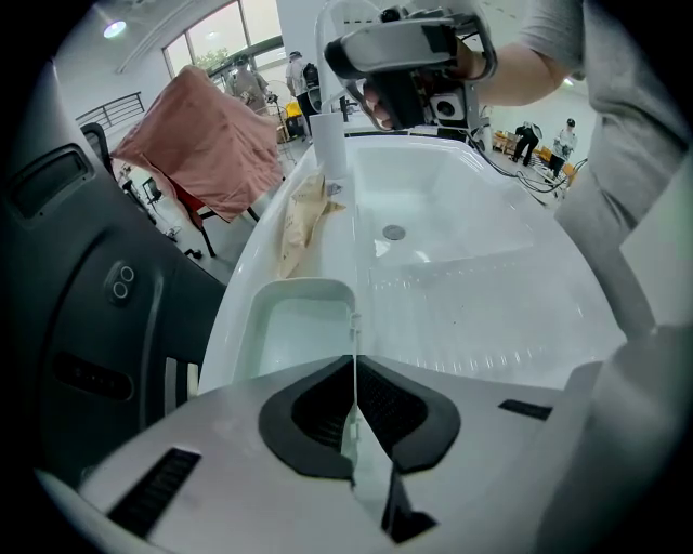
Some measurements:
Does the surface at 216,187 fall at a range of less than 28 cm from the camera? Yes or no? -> no
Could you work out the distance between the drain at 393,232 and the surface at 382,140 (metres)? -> 0.286 m
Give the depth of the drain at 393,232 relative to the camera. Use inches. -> Roughly 15.9 in.
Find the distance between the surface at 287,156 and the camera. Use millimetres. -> Looks like 2288 mm.
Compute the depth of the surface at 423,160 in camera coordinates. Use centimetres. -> I'd say 39.3 cm.
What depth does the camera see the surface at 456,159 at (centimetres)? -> Depth: 34.7 cm.
